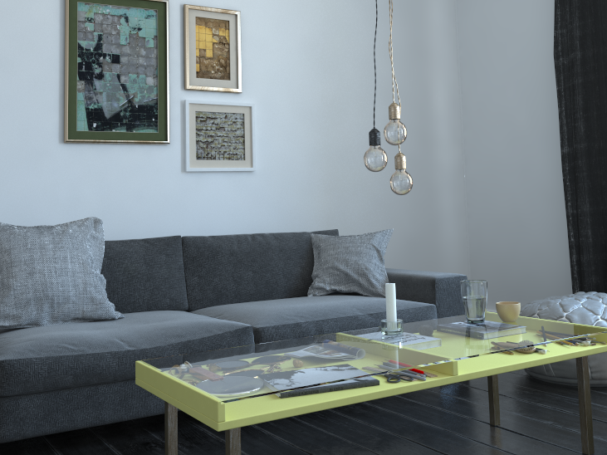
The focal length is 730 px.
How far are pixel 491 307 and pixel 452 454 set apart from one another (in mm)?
2637

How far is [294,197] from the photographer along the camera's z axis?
4492 millimetres

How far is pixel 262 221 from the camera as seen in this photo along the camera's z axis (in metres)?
4.38

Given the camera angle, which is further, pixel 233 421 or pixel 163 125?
pixel 163 125

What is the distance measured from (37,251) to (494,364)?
6.43 feet

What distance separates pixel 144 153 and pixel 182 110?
12.9 inches

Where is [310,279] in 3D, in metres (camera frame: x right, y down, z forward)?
(0.04, 0.27, 4.02)

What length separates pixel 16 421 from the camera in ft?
8.66

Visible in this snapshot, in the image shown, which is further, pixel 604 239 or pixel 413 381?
pixel 604 239

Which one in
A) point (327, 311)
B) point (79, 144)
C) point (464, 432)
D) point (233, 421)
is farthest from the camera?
point (79, 144)

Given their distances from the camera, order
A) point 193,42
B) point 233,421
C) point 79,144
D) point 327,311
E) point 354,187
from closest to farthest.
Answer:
point 233,421, point 327,311, point 79,144, point 193,42, point 354,187

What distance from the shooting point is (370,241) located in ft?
12.9

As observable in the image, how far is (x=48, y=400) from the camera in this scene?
8.82ft

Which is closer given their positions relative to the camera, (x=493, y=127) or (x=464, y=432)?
(x=464, y=432)

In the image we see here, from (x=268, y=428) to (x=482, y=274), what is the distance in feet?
8.51

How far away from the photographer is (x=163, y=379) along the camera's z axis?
2014 mm

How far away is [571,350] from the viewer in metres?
2.32

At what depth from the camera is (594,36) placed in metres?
3.96

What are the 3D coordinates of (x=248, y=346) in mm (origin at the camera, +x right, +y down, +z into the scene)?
(-701, 1522, 9819)

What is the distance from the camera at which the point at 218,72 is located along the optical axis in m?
4.24

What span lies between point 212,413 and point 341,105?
10.5 feet

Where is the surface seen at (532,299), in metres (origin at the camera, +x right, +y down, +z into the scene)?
(1.47, 0.46, 4.70)

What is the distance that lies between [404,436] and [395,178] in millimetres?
1013
